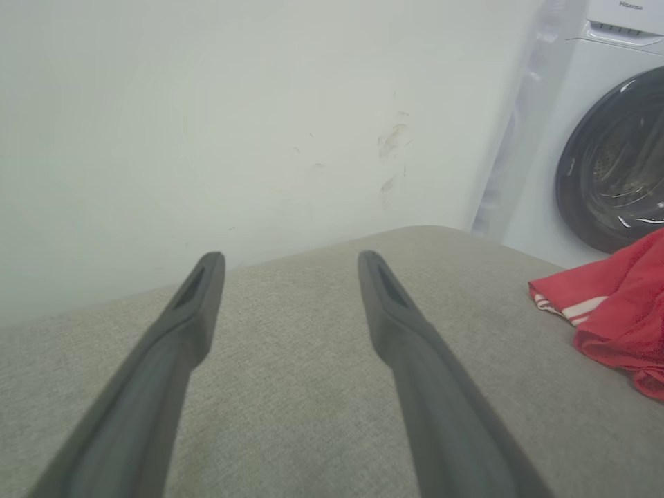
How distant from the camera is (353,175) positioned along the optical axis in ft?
2.067

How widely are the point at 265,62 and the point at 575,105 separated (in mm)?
809

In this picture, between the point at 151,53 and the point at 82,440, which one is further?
the point at 151,53

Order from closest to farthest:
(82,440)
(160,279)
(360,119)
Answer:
(82,440)
(160,279)
(360,119)

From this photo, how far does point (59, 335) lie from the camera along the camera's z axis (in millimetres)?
224

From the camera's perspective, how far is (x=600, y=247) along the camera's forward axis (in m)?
0.988

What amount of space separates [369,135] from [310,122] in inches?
5.54

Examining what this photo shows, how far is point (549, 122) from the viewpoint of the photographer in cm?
86.8

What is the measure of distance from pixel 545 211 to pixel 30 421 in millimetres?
1118

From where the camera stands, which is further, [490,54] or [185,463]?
[490,54]

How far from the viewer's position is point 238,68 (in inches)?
16.25

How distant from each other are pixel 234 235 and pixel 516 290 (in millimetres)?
369

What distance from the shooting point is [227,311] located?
26.9 centimetres

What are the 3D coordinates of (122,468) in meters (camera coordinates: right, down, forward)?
(-0.032, 0.034, 0.050)

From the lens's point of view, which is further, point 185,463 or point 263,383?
point 263,383

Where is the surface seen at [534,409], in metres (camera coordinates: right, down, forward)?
(0.124, 0.099, 0.218)

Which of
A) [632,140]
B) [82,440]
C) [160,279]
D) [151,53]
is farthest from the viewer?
[632,140]

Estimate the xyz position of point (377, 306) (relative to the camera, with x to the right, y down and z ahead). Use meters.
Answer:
(0.011, 0.014, 0.085)

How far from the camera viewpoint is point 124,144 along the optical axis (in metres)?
0.356

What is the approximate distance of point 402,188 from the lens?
2.452 ft

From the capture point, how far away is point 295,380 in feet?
0.686

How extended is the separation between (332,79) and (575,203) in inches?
30.89

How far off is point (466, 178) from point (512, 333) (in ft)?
2.330
